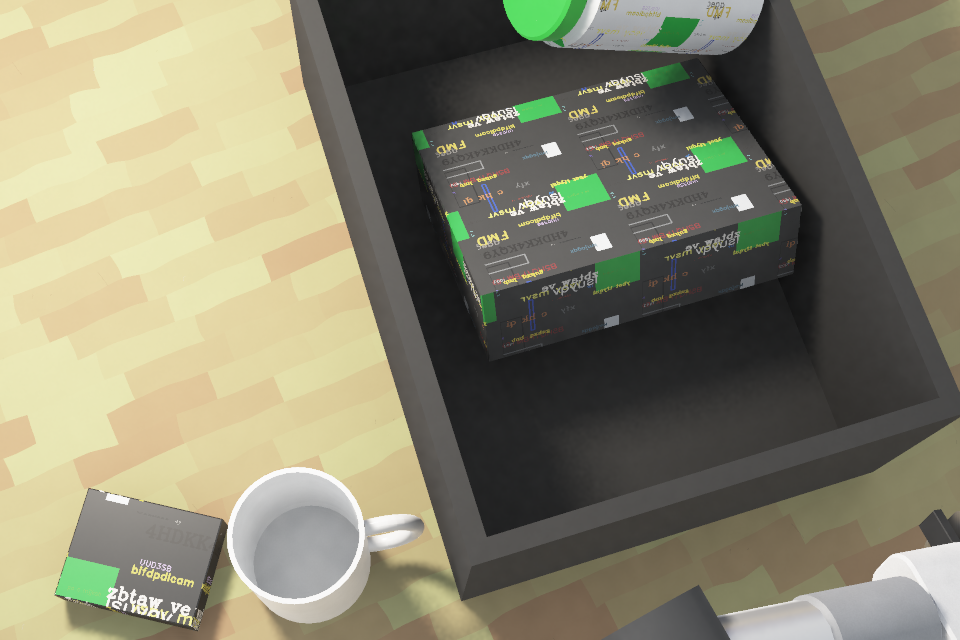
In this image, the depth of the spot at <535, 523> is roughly seven hundred forty-three millimetres.
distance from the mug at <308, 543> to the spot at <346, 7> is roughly three hundred sixty millimetres
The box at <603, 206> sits eight hundred sixty-eight millimetres from the camera.
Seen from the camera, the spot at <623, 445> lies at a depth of nine hundred thirty-one millimetres.
